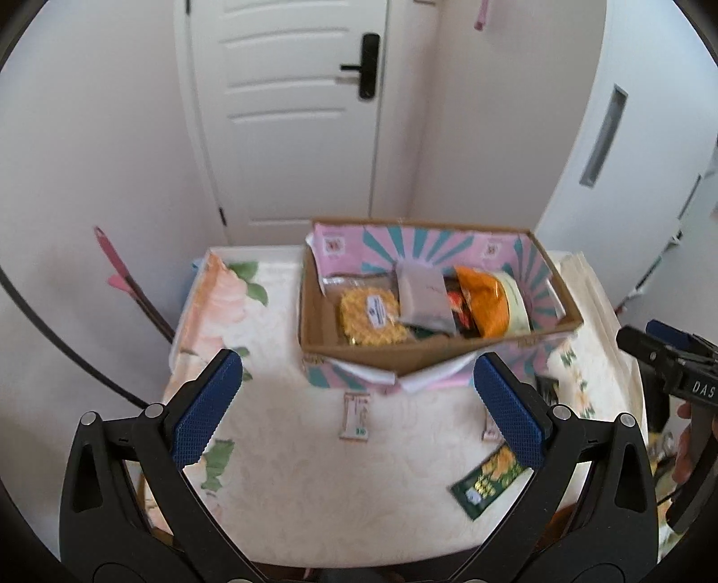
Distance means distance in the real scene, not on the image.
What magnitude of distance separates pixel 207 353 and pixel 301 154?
97.9 centimetres

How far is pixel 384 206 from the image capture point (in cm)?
131.2

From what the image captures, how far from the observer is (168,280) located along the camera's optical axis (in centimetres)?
89.0

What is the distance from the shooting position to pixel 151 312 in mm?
470

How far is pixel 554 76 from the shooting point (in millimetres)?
278

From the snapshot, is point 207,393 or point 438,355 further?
point 438,355

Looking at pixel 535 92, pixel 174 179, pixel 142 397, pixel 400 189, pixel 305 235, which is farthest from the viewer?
pixel 305 235

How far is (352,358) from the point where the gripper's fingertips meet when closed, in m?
0.10

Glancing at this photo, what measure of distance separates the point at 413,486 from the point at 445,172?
0.86 m

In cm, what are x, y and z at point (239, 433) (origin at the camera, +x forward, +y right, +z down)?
(24.4, -13.1, 17.4)

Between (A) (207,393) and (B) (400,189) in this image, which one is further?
(B) (400,189)

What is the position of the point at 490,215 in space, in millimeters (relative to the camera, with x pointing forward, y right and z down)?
(580, 304, -135)

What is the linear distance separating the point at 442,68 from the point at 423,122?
275mm

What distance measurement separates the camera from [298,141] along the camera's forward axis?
1.02 m

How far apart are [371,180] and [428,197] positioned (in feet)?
0.96

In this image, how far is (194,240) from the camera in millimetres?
1094

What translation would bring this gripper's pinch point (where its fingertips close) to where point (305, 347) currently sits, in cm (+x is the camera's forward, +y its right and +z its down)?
(8.6, -4.3, 2.5)

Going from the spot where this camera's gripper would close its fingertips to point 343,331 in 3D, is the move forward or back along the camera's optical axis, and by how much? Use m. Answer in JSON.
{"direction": "forward", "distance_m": 0.186}

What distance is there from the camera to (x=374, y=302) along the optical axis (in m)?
0.33

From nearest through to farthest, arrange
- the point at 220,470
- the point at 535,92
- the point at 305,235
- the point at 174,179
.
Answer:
the point at 220,470 → the point at 535,92 → the point at 174,179 → the point at 305,235

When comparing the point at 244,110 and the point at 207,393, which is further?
the point at 244,110

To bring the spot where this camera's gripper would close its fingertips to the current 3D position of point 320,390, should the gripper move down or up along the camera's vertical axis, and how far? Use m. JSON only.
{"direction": "down", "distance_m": 0.096}

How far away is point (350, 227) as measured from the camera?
33.4 cm

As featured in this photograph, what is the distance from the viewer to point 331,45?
734mm

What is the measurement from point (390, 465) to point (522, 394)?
227 millimetres

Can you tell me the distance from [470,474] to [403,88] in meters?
1.14

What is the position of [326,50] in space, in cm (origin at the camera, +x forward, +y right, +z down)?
(75.1, -12.0, -80.4)
